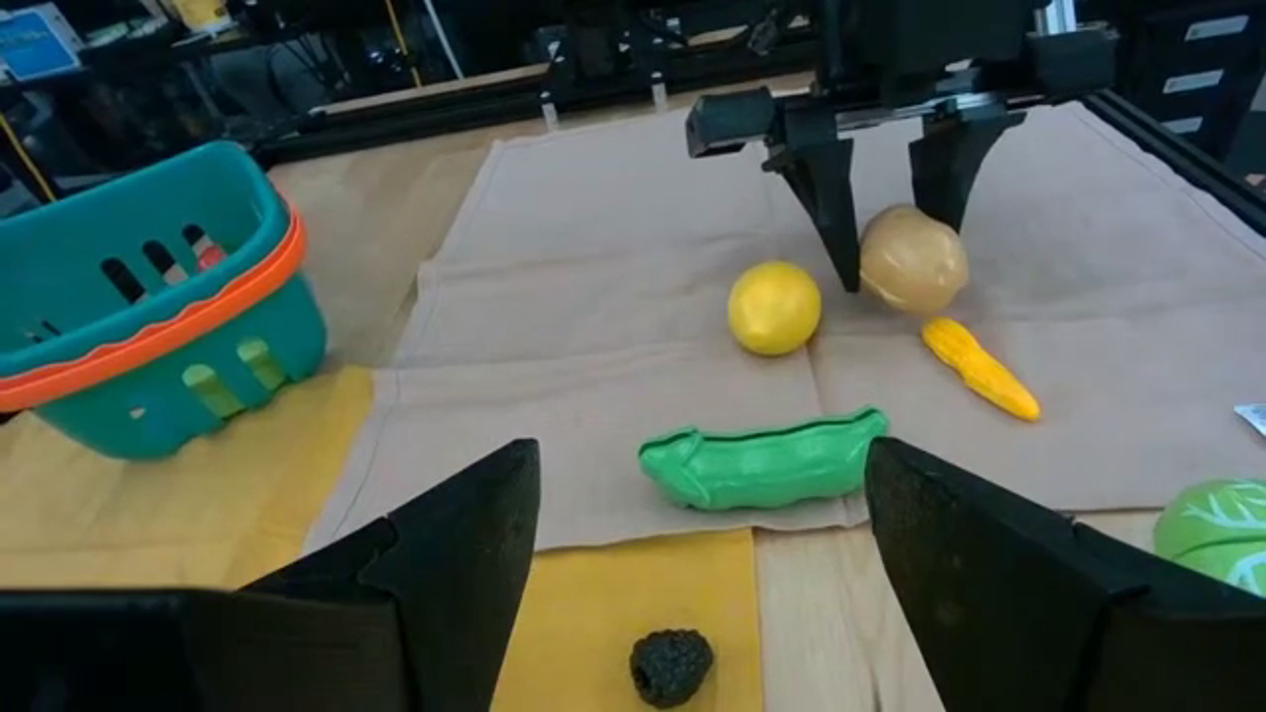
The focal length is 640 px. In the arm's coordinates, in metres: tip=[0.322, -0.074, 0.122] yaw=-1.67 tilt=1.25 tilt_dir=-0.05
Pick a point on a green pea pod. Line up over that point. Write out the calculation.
Green pea pod: at (766, 455)
Going straight down, the gripper lands: below the picture
Offset right in the picture ~ 0.023 m
Offset up in the picture ~ 0.091 m
Picture right, in the arm's axes = (cos(yaw), sin(yaw)) = (cos(-1.67), sin(-1.67)) = (-0.099, -0.995)
Picture up, in the arm's axes = (-sin(yaw), cos(yaw)) = (0.995, -0.099)
Move = offset right * picture right + offset up * picture up = 0.023 * (-0.099, -0.995) + 0.091 * (0.995, -0.099) = (0.088, -0.032) m
Goal = tip + move = (0.322, -0.074) + (0.088, -0.032) = (0.410, -0.106) m
Distance to move = sqrt(0.088**2 + (-0.032)**2) = 0.094 m
Lined up already (within 0.02 m)? 0.094 >= 0.02, so no
